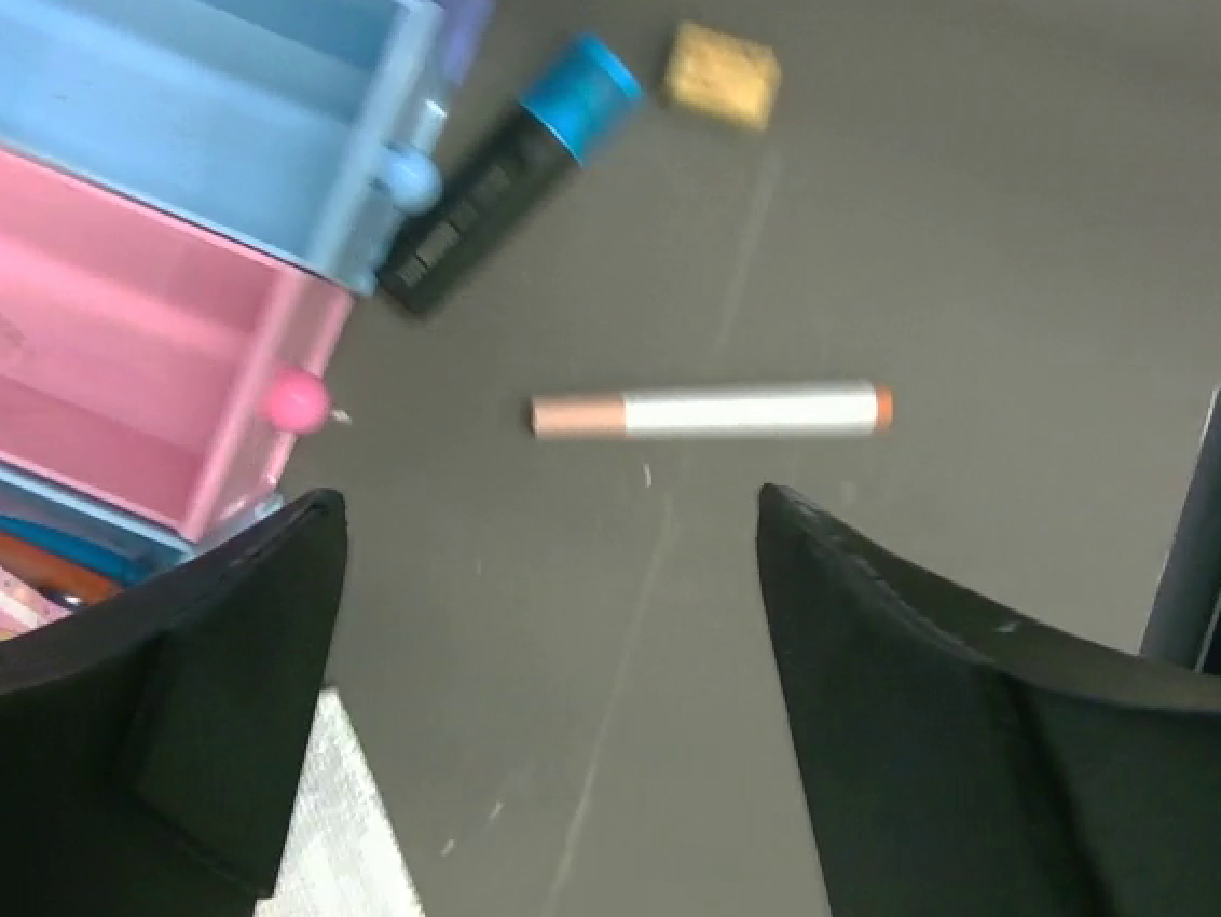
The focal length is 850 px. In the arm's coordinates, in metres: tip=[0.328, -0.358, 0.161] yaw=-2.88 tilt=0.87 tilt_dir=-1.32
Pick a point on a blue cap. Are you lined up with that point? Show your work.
Blue cap: at (590, 91)
Going straight down, the gripper lands at: (544, 456)
Offset right in the image ~ 0.015 m
Offset up in the image ~ 0.119 m
Image right, in the arm's axes = (cos(yaw), sin(yaw)) = (cos(-2.88), sin(-2.88)) = (-0.966, -0.259)
Image up, in the arm's axes = (-sin(yaw), cos(yaw)) = (0.259, -0.966)
Move = offset right * image right + offset up * image up = 0.015 * (-0.966, -0.259) + 0.119 * (0.259, -0.966) = (0.016, -0.119) m
Target = tip + move = (0.328, -0.358) + (0.016, -0.119) = (0.344, -0.477) m
Length of the move = sqrt(0.016**2 + (-0.119)**2) = 0.120 m
Lined up (within 0.02 m)? 0.120 >= 0.02, so no
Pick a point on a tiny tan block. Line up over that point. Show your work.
Tiny tan block: at (725, 76)
Going straight down, the gripper lands at: (544, 456)
Offset right in the image ~ 0.060 m
Offset up in the image ~ 0.127 m
Image right, in the arm's axes = (cos(yaw), sin(yaw)) = (cos(-2.88), sin(-2.88)) = (-0.966, -0.259)
Image up, in the arm's axes = (-sin(yaw), cos(yaw)) = (0.259, -0.966)
Move = offset right * image right + offset up * image up = 0.060 * (-0.966, -0.259) + 0.127 * (0.259, -0.966) = (-0.025, -0.138) m
Target = tip + move = (0.328, -0.358) + (-0.025, -0.138) = (0.303, -0.496) m
Length of the move = sqrt((-0.025)**2 + (-0.138)**2) = 0.140 m
Lined up before the move (within 0.02 m)? 0.140 >= 0.02, so no
